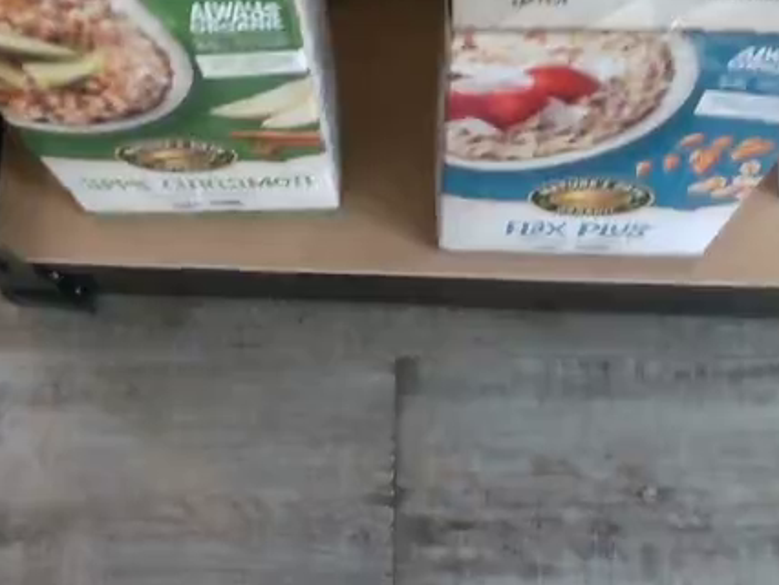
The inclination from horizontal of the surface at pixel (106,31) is 84°.
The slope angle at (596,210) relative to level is 84°.
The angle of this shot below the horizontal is 77°.
